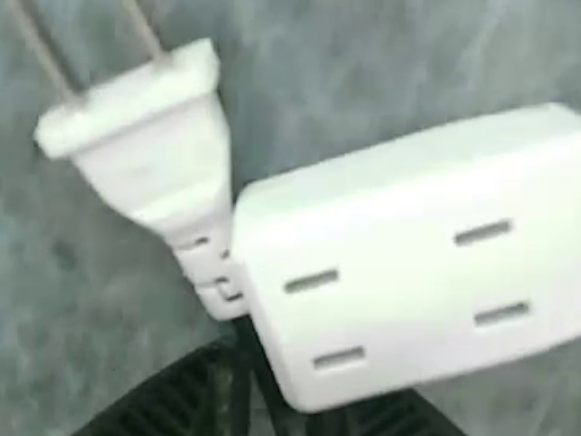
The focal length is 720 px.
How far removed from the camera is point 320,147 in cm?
10.2

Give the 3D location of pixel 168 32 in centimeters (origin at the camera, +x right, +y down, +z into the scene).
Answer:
(-1.6, -2.4, 9.6)

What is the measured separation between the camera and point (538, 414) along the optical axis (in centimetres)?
11.8

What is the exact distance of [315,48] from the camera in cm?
9.6

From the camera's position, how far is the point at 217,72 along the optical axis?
97 millimetres

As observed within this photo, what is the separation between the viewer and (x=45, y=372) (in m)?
0.118

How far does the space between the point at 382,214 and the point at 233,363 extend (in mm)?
36

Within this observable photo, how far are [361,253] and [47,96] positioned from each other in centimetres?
4.8

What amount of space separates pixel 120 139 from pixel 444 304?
0.047 m

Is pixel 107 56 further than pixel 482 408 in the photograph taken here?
No

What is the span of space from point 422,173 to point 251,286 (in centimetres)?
2.6

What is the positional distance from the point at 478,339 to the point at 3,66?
73mm

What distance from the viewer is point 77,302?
0.112m

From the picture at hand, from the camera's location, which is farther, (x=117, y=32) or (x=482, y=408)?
(x=482, y=408)

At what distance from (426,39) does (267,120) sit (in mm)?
24

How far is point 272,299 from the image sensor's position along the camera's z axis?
0.306 feet

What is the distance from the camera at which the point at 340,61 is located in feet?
0.317

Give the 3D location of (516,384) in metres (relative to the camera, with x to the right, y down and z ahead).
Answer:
(0.037, 0.027, 0.116)

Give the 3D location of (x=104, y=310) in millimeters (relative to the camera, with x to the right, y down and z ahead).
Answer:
(-29, 14, 113)

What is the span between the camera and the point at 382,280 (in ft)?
0.304
